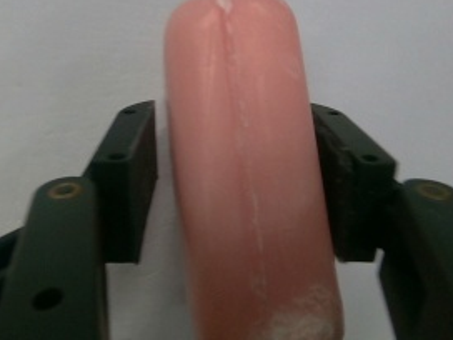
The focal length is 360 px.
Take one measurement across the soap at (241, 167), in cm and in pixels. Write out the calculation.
True size ≈ 2.8 cm
Opposite edges: (175, 176), (317, 158)
Apparent size = √((317 - 175)² + (176 - 158)²) = 143 px
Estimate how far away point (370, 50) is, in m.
0.134
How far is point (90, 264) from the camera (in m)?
0.056
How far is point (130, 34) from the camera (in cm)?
12.7
